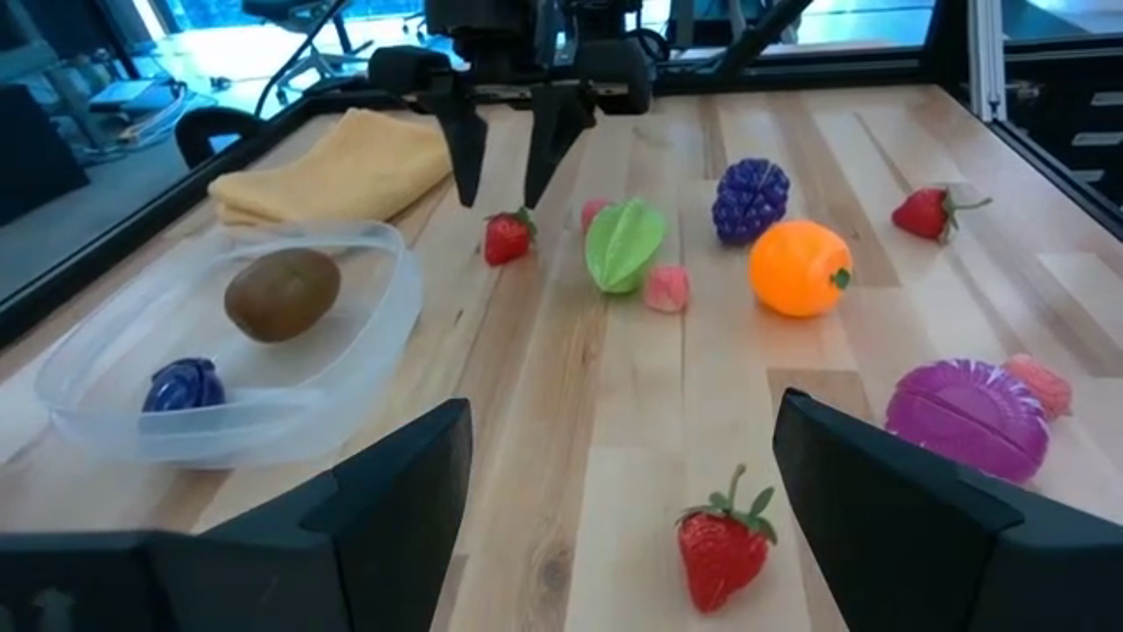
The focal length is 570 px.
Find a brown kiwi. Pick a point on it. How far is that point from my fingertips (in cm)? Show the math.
Where the fingertips would meet: at (620, 421), depth ~ 11.0 cm
Brown kiwi: at (283, 292), depth ~ 31.8 cm
Forward = object depth - fingertip depth = 31.8 - 11.0 = 20.8 cm
Right of the fingertips ~ -17.0 cm
Down from the fingertips ~ -3.6 cm
Total distance = sqrt(forward**2 + right**2 + down**2) = sqrt(20.8**2 + (-17.0)**2 + (-3.6)**2) = 27.1 cm
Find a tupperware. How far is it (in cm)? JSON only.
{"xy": [274, 404], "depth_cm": 24.5}
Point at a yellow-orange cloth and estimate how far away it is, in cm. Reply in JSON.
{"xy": [376, 160], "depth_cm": 49.6}
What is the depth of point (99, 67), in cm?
348.6
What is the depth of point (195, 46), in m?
3.967
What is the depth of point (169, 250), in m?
0.466
